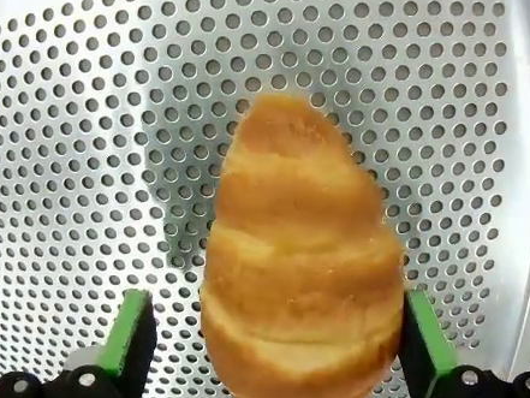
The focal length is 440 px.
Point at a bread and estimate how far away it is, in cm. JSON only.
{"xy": [297, 266], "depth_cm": 11.4}
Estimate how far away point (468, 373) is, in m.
0.090
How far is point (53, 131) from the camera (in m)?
0.148
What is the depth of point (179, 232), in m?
0.160
